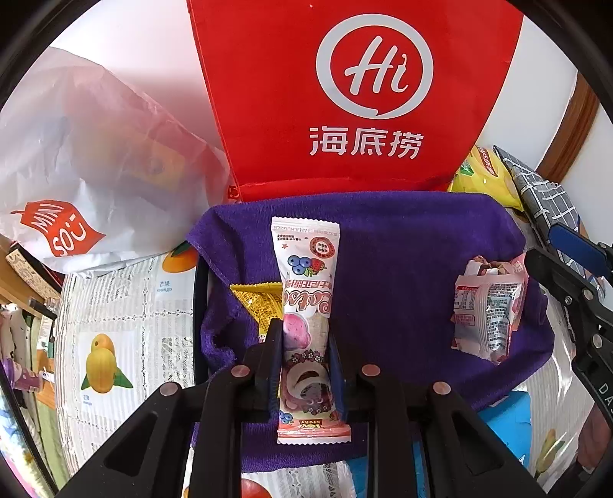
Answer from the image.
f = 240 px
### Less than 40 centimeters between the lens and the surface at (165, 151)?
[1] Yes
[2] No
1

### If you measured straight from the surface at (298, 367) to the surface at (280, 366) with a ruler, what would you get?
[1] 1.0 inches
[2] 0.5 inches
2

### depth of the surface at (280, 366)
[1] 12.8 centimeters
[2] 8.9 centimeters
2

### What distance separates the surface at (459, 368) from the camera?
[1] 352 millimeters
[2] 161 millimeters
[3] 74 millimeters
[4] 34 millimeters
2

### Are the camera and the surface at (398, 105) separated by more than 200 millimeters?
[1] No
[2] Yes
1

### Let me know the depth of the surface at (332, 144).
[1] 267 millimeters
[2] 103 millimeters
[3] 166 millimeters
3

